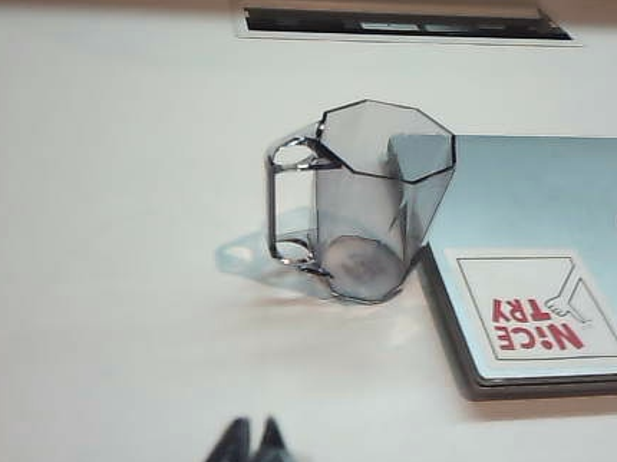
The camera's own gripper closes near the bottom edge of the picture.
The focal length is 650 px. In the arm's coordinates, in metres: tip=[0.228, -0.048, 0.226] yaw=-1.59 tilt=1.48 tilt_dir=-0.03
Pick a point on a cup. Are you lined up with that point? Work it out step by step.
Cup: pixel (379, 158)
Spot straight below the gripper: below the image
Offset right in the image ≈ 0.054 m
Offset up in the image ≈ 0.278 m
Image right, in the arm's axes = (cos(yaw), sin(yaw)) = (cos(-1.59), sin(-1.59)) = (-0.019, -1.000)
Image up, in the arm's axes = (-sin(yaw), cos(yaw)) = (1.000, -0.019)
Move = offset right × image right + offset up × image up = 0.054 × (-0.019, -1.000) + 0.278 × (1.000, -0.019) = (0.277, -0.059) m
Target = tip + move = (0.228, -0.048) + (0.277, -0.059) = (0.505, -0.107) m
Distance to move = √(0.277² + (-0.059)²) = 0.283 m
Lined up (within 0.02 m)? 0.283 ≥ 0.02, so no
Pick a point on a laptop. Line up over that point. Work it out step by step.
Laptop: pixel (596, 266)
Spot straight below the gripper: below the image
Offset right in the image ≈ 0.200 m
Offset up in the image ≈ 0.260 m
Image right, in the arm's axes = (cos(yaw), sin(yaw)) = (cos(-1.59), sin(-1.59)) = (-0.019, -1.000)
Image up, in the arm's axes = (-sin(yaw), cos(yaw)) = (1.000, -0.019)
Move = offset right × image right + offset up × image up = 0.200 × (-0.019, -1.000) + 0.260 × (1.000, -0.019) = (0.256, -0.205) m
Target = tip + move = (0.228, -0.048) + (0.256, -0.205) = (0.484, -0.253) m
Distance to move = √(0.256² + (-0.205)²) = 0.328 m
Lined up to begin with (within 0.02 m)? 0.328 ≥ 0.02, so no
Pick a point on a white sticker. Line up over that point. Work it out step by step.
White sticker: pixel (541, 309)
Spot straight below the gripper: below the image
Offset right in the image ≈ 0.154 m
Offset up in the image ≈ 0.218 m
Image right, in the arm's axes = (cos(yaw), sin(yaw)) = (cos(-1.59), sin(-1.59)) = (-0.019, -1.000)
Image up, in the arm's axes = (-sin(yaw), cos(yaw)) = (1.000, -0.019)
Move = offset right × image right + offset up × image up = 0.154 × (-0.019, -1.000) + 0.218 × (1.000, -0.019) = (0.215, -0.158) m
Target = tip + move = (0.228, -0.048) + (0.215, -0.158) = (0.443, -0.206) m
Distance to move = √(0.215² + (-0.158)²) = 0.267 m
Lined up to begin with (within 0.02 m)? 0.267 ≥ 0.02, so no
